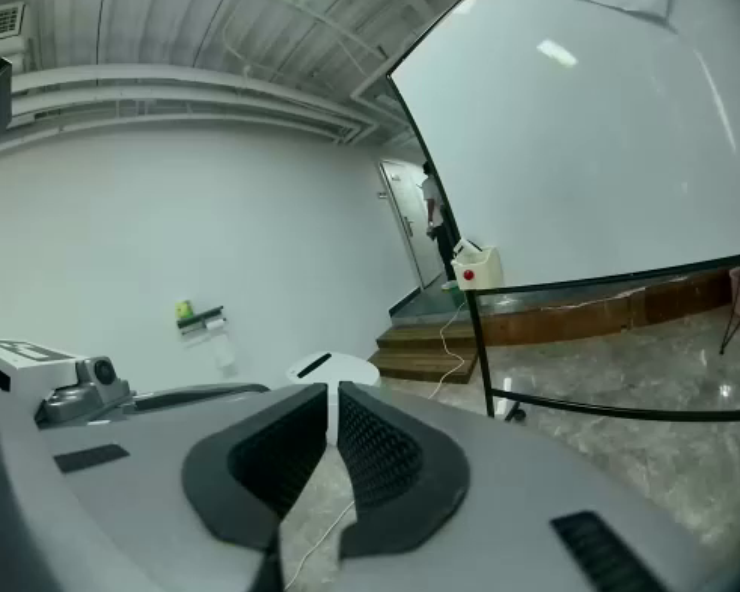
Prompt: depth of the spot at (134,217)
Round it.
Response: 86 centimeters, roughly.

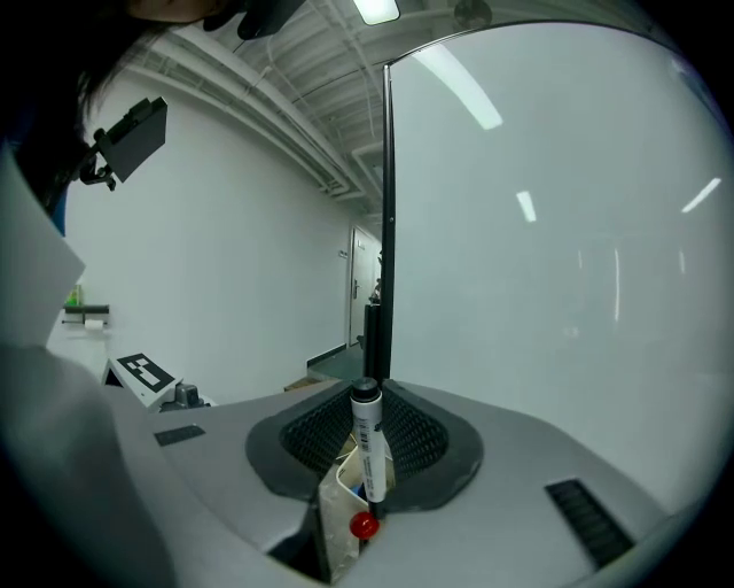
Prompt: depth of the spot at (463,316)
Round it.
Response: 17 centimeters, roughly.

